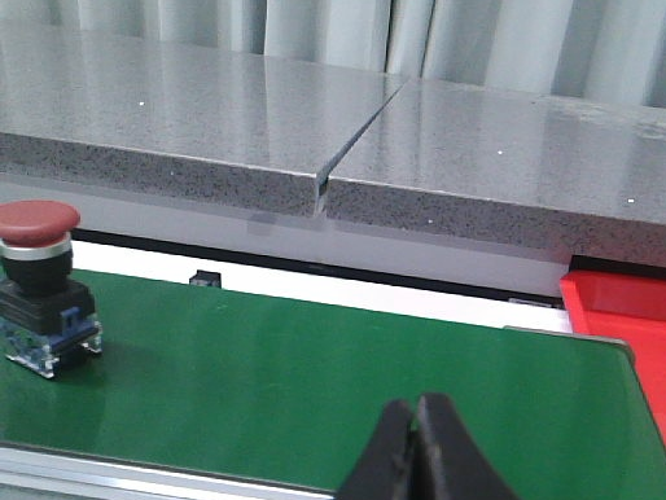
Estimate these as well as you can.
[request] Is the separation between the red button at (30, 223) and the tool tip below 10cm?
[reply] no
